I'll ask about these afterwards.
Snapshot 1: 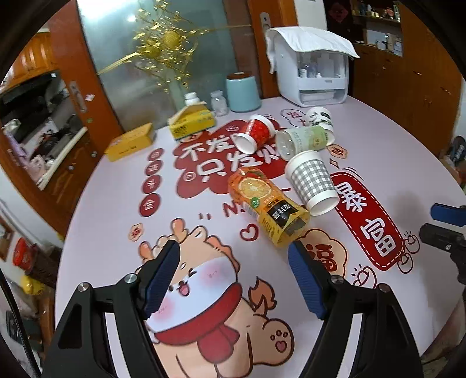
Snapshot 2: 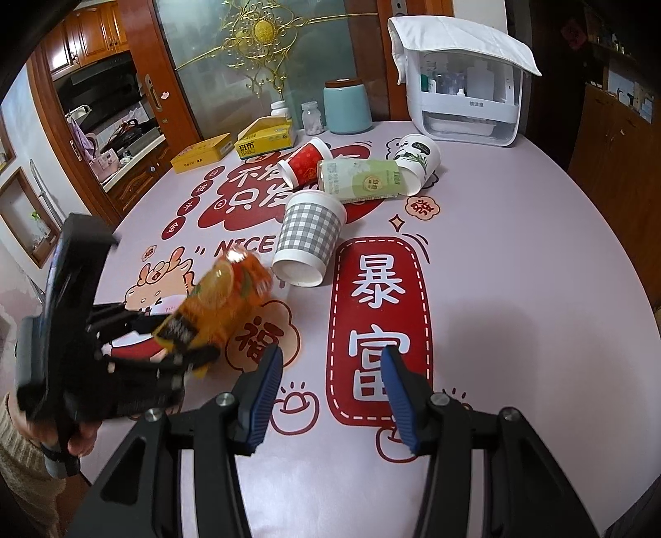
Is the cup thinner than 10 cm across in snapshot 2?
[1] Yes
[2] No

1

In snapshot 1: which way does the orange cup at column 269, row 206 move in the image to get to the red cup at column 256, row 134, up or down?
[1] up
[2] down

1

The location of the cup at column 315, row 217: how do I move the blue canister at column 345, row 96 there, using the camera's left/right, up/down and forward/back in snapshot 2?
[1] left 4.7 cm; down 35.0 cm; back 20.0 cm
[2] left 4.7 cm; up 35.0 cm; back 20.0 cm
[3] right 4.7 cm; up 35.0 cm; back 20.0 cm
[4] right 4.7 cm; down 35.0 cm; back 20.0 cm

1

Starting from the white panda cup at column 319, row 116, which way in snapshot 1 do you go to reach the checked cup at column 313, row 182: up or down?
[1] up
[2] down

2

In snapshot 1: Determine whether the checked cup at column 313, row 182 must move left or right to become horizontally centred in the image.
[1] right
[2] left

2

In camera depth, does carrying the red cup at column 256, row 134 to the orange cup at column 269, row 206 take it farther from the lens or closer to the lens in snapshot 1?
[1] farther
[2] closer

2

